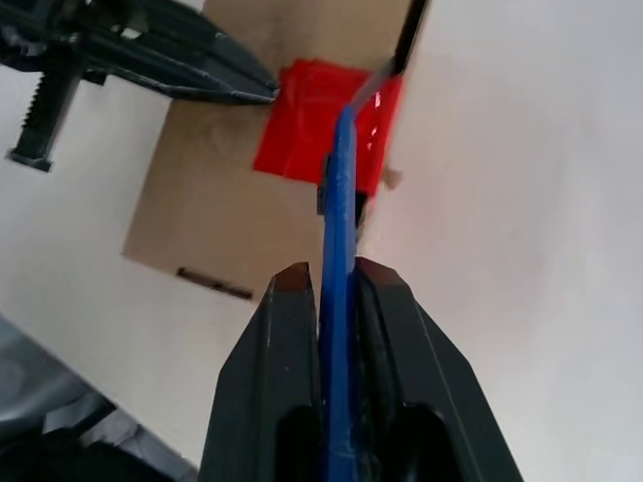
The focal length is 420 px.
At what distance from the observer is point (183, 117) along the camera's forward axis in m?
0.165

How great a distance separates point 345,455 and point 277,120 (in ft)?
0.405

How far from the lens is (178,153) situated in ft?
0.540

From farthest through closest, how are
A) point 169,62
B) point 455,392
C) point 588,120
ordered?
point 588,120
point 169,62
point 455,392

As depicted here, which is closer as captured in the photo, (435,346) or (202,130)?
(435,346)

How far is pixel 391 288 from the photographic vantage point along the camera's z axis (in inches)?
2.98

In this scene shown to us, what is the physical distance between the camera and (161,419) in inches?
9.50

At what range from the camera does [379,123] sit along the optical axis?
15.0 cm

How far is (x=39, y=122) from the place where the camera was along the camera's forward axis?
0.487ft

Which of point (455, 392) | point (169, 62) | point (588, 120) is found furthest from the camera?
point (588, 120)

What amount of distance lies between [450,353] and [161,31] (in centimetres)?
14.1

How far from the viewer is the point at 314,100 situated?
0.507ft

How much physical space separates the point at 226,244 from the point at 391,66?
0.090 meters

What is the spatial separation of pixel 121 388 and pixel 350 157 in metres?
0.219

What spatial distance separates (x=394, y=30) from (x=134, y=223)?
0.126 m

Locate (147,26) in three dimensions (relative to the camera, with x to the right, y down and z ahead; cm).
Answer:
(-6.1, -7.5, 14.2)

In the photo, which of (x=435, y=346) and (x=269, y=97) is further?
(x=269, y=97)

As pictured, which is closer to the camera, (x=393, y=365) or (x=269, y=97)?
(x=393, y=365)

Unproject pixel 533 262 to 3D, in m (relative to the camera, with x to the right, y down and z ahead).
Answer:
(0.103, 0.010, 0.204)

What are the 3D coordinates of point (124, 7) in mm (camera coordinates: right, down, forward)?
(-67, -79, 137)

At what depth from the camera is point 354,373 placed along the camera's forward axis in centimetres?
7.1

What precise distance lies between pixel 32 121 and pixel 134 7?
5.6 centimetres

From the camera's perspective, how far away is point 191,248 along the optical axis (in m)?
0.161
